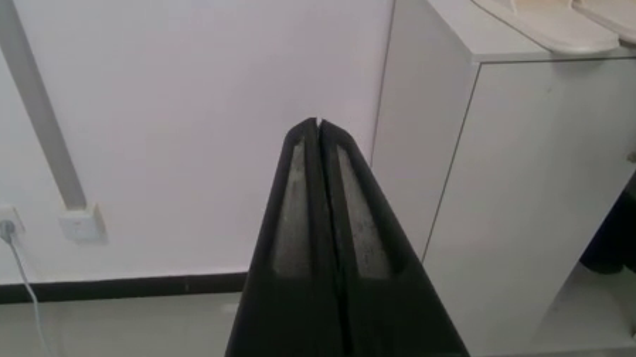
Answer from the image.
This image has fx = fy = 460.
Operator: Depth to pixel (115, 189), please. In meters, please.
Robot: Roughly 0.843 meters
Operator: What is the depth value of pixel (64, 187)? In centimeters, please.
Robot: Roughly 80.4 centimeters
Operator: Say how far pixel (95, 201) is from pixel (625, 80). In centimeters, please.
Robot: Roughly 84.6 centimeters
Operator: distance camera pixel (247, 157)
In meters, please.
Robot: Roughly 0.845 meters
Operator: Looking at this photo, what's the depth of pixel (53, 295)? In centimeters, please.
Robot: Roughly 99.5 centimeters
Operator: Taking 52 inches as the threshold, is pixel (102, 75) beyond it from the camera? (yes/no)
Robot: No
